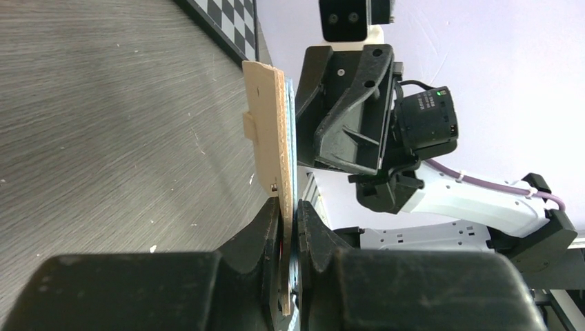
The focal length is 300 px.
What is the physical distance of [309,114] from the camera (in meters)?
0.208

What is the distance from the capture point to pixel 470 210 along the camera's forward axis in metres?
0.373

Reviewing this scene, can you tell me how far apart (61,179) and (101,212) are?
0.133 feet

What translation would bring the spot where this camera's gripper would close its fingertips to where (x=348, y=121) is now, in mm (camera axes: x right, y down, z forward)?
(41, -49, 54)

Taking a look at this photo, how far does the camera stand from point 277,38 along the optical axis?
0.693m

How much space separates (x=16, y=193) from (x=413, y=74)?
0.690m

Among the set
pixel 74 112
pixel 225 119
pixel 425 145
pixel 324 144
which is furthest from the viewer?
pixel 225 119

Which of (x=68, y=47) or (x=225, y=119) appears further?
(x=225, y=119)

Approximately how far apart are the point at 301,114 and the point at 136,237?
19.4 cm

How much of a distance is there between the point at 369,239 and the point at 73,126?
0.446 m

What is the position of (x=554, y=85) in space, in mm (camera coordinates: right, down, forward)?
(549, -169, 618)

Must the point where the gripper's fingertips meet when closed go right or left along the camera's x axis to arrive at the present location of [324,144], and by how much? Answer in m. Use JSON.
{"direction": "right", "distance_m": 0.022}

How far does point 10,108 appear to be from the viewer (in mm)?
198

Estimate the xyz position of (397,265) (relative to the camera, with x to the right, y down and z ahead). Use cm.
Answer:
(1.2, 1.1, 3.3)

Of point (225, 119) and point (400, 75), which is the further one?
point (225, 119)

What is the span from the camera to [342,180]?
829mm

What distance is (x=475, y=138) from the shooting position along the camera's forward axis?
695mm

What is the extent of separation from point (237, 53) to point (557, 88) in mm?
661

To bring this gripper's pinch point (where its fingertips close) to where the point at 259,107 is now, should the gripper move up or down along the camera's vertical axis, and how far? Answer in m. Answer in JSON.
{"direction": "up", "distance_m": 0.044}

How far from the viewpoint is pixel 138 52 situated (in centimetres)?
31.2

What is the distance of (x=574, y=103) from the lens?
625mm

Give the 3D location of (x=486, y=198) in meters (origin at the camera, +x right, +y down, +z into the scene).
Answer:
(0.238, 0.040, 0.363)

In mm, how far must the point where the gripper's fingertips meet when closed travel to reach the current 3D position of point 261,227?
49

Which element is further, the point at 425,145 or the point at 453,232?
the point at 453,232

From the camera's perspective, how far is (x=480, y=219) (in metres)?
0.383

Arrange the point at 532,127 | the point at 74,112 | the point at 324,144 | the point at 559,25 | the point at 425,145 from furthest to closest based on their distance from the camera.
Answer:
the point at 532,127 > the point at 559,25 > the point at 425,145 > the point at 74,112 > the point at 324,144

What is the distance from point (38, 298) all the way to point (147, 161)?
0.295 meters
